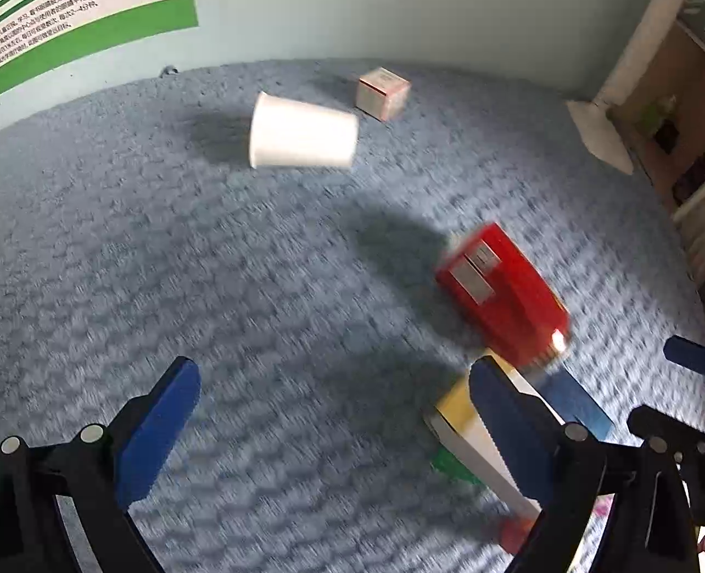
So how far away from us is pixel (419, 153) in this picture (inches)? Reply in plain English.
I'd estimate 13.0 inches.
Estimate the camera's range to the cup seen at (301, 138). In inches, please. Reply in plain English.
Approximately 10.7 inches.
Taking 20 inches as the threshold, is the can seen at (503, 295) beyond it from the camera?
no
